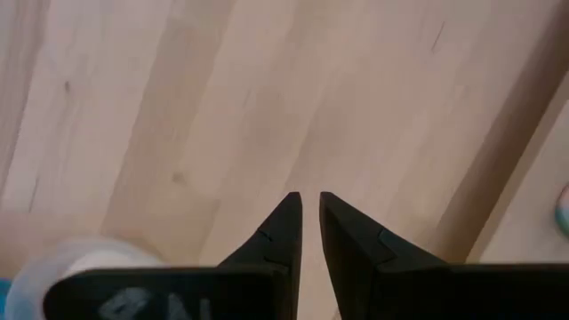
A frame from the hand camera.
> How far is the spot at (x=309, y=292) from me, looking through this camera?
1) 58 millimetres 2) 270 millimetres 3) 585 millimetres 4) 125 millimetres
2
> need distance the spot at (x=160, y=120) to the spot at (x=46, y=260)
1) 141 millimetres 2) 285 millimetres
1
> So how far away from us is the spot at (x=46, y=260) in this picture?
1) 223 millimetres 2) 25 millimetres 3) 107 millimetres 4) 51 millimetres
1
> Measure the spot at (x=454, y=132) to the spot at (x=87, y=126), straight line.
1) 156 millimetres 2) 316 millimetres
2
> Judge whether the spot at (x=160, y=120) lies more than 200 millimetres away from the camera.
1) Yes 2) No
1
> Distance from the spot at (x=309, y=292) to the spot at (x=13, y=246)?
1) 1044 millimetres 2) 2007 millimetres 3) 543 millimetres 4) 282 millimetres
4
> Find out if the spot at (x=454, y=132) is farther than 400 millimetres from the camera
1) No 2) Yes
1
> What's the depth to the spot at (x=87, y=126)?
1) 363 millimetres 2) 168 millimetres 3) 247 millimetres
3
